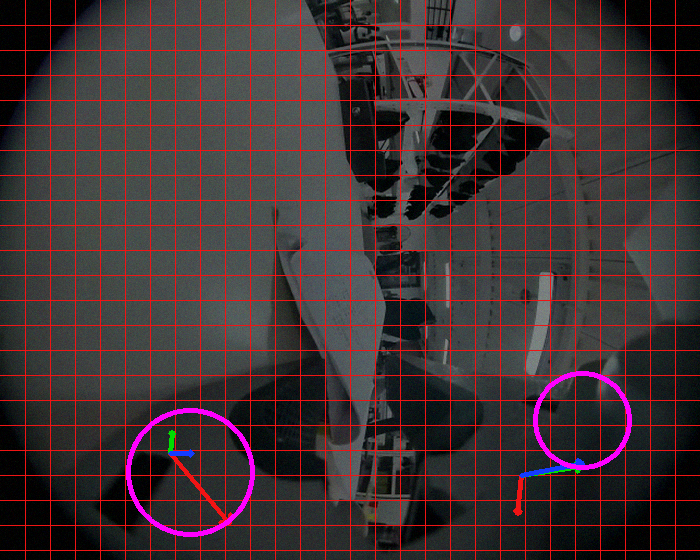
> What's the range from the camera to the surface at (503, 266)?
85.7 inches
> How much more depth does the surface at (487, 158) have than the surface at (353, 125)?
18.9 inches
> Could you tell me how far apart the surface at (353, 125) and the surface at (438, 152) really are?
33.1 inches
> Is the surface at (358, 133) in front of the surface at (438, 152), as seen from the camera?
yes
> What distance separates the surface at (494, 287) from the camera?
96.6 inches
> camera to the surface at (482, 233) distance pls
100.2 inches
